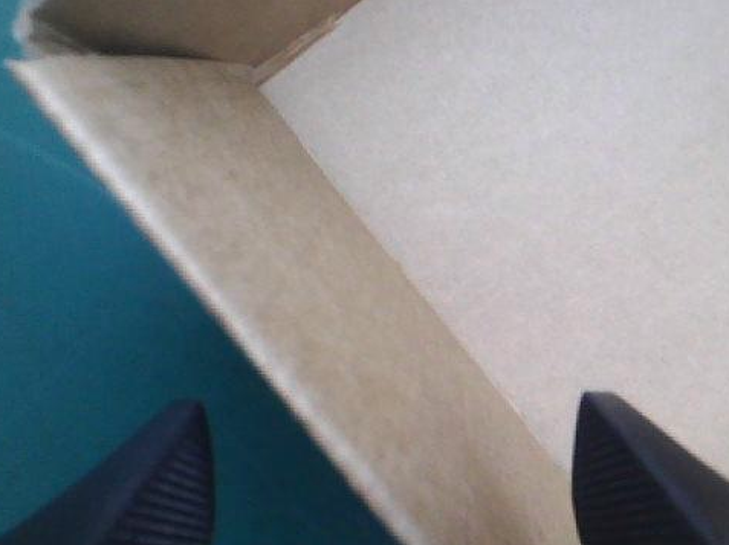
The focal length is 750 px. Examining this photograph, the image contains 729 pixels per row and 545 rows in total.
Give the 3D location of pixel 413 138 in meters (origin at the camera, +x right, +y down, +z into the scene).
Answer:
(0.013, -0.035, 0.197)

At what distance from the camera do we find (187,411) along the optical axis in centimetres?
11.1

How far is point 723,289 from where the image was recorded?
0.205 m

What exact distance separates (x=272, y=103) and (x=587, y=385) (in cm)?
11.4

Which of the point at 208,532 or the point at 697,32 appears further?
the point at 697,32

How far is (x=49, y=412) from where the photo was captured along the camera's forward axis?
0.682ft

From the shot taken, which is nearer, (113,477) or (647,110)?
(113,477)

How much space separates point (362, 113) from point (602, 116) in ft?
0.208

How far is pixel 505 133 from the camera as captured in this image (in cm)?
19.7

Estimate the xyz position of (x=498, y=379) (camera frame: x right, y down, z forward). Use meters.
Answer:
(0.037, 0.029, 0.207)

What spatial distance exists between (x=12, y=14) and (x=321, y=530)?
6.23 inches

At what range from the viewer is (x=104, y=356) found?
20.5 cm

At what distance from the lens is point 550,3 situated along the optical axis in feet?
0.632

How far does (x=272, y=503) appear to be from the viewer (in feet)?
0.701

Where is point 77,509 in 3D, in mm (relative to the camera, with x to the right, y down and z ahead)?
(-32, 26, 86)

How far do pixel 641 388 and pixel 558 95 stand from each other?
0.084 m

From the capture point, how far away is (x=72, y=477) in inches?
8.30

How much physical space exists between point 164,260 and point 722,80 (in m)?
0.155

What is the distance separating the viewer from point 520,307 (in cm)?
20.4

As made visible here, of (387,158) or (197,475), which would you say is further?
(387,158)
